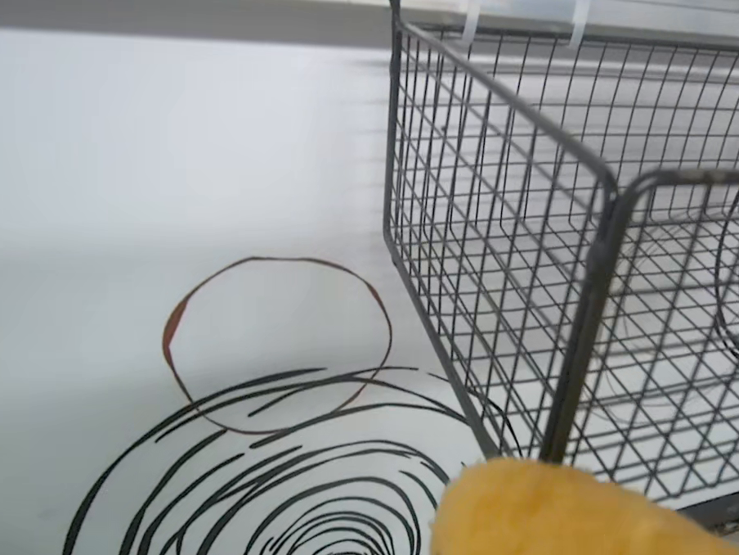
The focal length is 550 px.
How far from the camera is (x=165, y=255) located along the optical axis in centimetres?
28.4

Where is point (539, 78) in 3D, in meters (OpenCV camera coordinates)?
(0.080, -0.086, 0.244)

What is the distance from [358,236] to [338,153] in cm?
4.5

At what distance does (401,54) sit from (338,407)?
0.217 m

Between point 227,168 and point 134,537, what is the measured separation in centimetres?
22.9

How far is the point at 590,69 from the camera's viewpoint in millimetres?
246

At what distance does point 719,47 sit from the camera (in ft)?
0.772

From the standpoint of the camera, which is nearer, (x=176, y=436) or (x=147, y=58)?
(x=147, y=58)

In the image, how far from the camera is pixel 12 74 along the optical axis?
23.4 cm

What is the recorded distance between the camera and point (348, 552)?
0.414 metres

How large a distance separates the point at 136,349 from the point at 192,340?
2.6 cm

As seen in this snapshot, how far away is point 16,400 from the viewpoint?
30.6 cm

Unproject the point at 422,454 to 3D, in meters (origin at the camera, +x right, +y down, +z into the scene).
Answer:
(0.040, 0.119, 0.393)

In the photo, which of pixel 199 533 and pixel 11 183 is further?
pixel 199 533

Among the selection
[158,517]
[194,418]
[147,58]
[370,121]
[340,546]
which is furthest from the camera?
[340,546]

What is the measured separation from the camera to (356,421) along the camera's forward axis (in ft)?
1.197

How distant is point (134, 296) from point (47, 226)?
4.6cm

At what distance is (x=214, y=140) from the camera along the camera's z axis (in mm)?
260

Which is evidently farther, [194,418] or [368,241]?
[194,418]

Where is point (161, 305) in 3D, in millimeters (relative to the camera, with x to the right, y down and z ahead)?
(-100, 13, 297)

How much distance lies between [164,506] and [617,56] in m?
0.347

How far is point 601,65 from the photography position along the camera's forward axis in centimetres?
24.3

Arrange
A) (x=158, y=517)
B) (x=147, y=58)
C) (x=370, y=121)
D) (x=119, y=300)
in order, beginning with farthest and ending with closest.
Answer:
1. (x=158, y=517)
2. (x=119, y=300)
3. (x=370, y=121)
4. (x=147, y=58)
